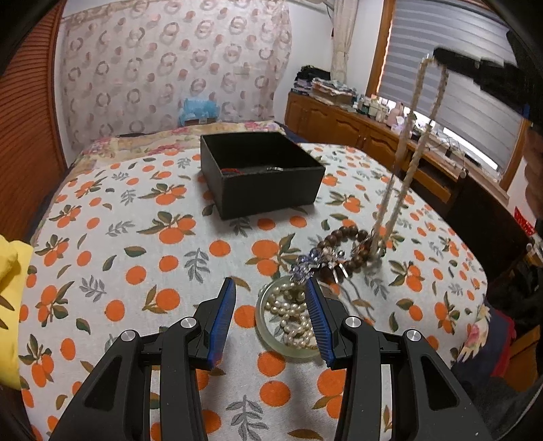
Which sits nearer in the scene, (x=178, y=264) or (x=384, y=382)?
(x=384, y=382)

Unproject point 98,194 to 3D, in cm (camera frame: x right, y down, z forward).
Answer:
(-25.6, -5.4, 22.8)

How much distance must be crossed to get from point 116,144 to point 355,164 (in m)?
1.311

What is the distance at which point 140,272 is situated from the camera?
163 millimetres

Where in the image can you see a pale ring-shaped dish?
(267, 335)

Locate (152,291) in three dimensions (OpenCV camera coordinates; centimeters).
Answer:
(-10.2, 5.2, 15.3)

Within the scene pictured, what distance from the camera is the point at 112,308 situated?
0.131 m

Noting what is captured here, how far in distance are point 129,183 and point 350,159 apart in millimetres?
439

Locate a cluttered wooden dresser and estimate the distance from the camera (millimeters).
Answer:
(339,118), 1500 millimeters

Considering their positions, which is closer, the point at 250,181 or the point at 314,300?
the point at 314,300

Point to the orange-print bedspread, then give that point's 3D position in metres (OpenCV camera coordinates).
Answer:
(135, 237), at (-0.146, 0.007, 0.190)

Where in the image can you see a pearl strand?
[288,311]

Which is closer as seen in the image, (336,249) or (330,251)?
(330,251)

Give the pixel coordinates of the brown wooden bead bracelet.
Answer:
[343,237]

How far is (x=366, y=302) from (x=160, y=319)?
0.185 m

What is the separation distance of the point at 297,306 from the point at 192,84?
2132 millimetres

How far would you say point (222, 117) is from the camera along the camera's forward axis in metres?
1.866

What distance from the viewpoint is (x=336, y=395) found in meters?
0.115

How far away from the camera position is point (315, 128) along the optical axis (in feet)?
5.886

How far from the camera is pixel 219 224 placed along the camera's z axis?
0.735 feet

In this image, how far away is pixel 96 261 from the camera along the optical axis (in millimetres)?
158

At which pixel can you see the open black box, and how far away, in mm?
(271, 189), 227 mm

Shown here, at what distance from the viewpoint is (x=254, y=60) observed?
1550mm
